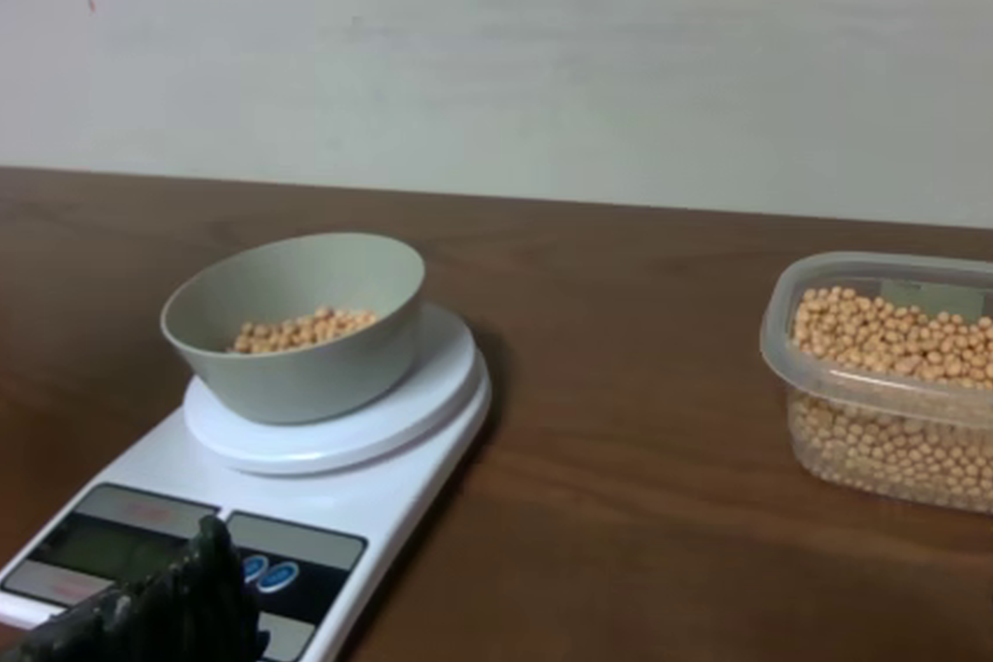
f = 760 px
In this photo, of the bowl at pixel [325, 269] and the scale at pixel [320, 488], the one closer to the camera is the scale.
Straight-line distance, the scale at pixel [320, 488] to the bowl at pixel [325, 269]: 132 mm.
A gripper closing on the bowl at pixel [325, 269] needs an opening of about 99 mm.
